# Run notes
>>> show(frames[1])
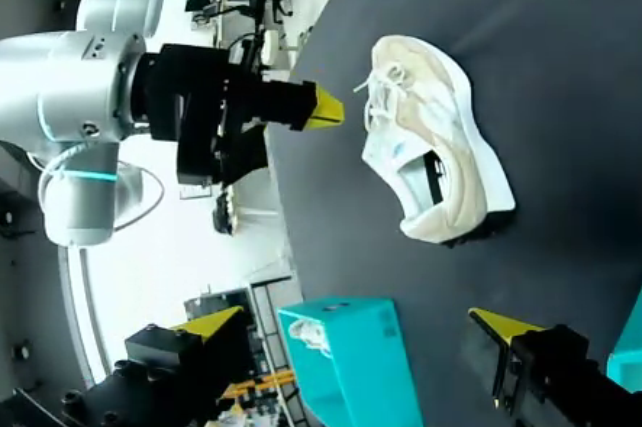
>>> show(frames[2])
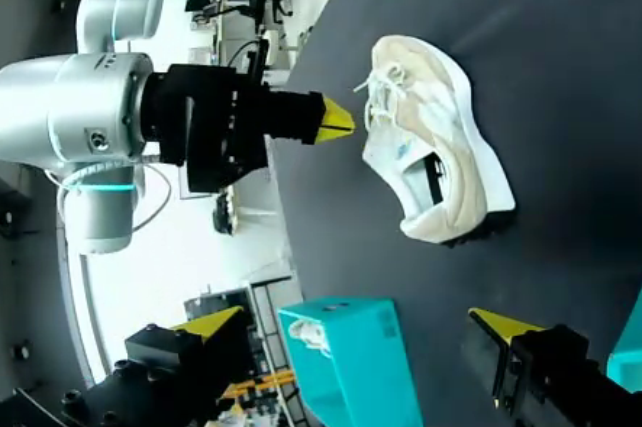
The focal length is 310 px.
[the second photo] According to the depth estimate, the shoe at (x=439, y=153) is twenty-eight centimetres from the camera.
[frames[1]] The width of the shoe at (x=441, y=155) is thirteen centimetres.
